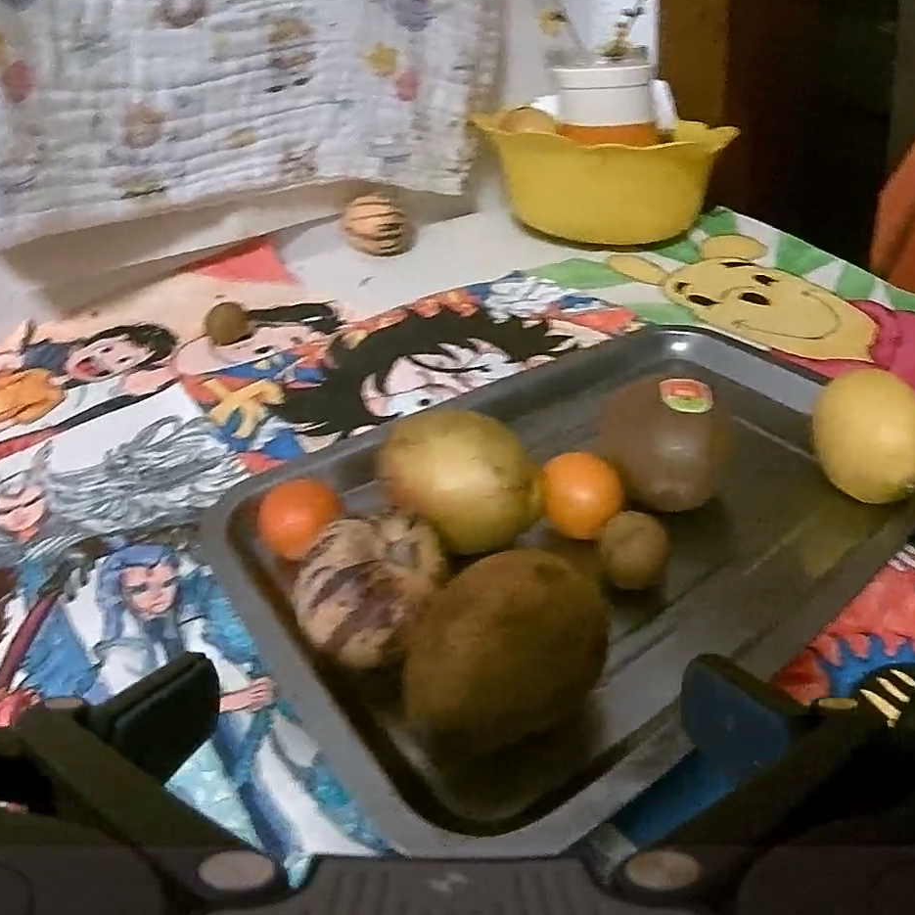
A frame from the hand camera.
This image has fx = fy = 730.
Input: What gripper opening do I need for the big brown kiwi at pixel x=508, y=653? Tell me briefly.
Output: Something like 2.5 inches.
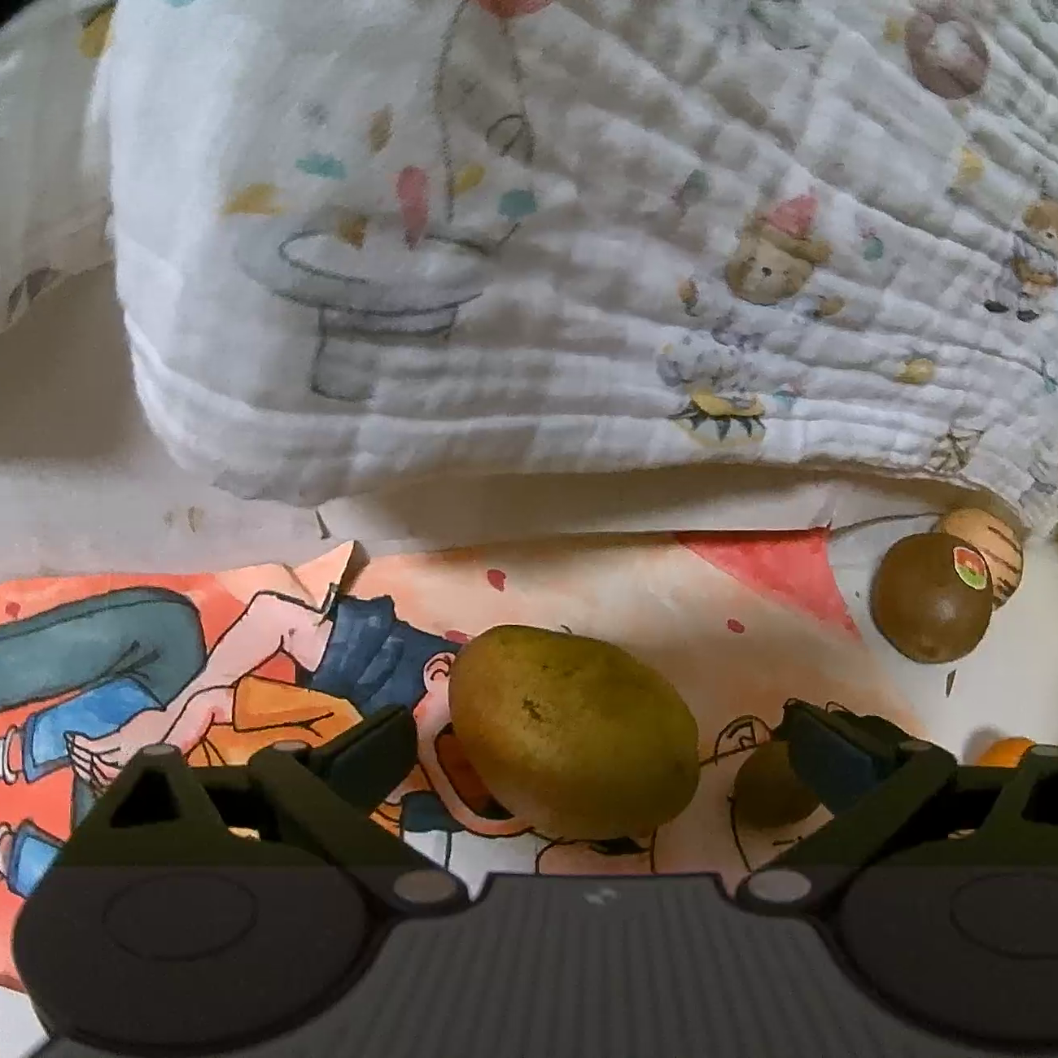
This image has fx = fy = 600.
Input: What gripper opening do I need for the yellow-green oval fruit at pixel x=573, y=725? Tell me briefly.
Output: Something like 2.5 inches.
